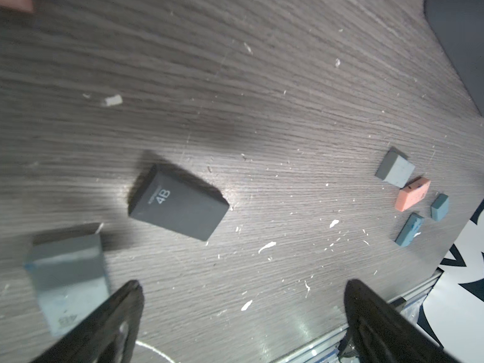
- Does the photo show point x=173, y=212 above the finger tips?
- Yes
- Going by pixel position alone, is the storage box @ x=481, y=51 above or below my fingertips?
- Above
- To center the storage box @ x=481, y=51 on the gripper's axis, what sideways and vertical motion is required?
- Right 17.1 centimetres, up 9.3 centimetres
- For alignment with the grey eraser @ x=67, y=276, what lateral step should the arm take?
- Left 7.6 centimetres
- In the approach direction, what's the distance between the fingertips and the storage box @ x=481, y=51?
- About 10.7 centimetres
